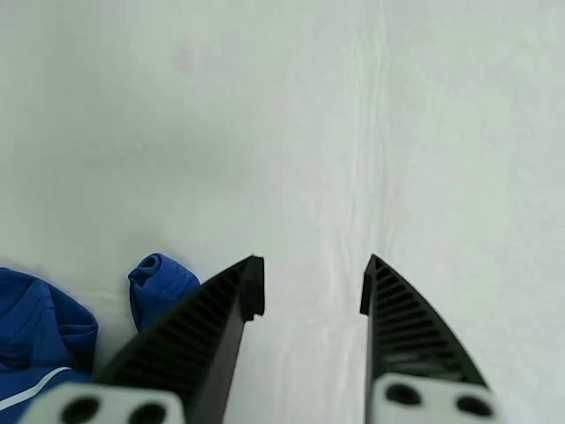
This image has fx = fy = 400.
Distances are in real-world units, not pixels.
The spot at <121, 138> to the spot at <301, 98>, how far? Tell me briefly.
Answer:
I'd say 11.3 centimeters.
closer one? the spot at <101, 90> / the spot at <190, 356>
Tell me briefly.
Answer:
That would be the spot at <190, 356>.
Let me check the distance from the spot at <109, 344> to the spot at <19, 101>. Tell me briefly.
Answer:
Approximately 16.6 centimeters.
what depth is the spot at <121, 138> at
Tell me briefly.
Answer:
About 24.6 centimeters from the camera.
